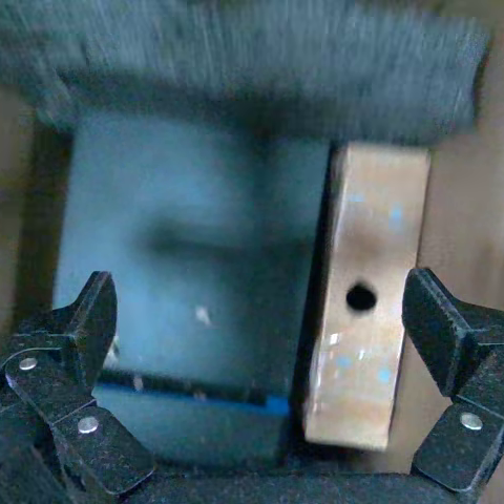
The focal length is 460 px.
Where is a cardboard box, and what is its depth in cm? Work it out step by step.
Pixel: (365, 348)
Opposite edges: (336, 445), (383, 147)
Size in pixels = sqrt((383 - 336)^2 + (445 - 147)^2) = 302 px
Actual size: about 18.7 cm
Distance = focal length * actual size / size in pixels = 460 * 18.7 / 302 = 28.5 cm
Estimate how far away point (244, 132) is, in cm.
30.4
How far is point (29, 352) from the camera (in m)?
0.105
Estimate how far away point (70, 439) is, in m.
0.079
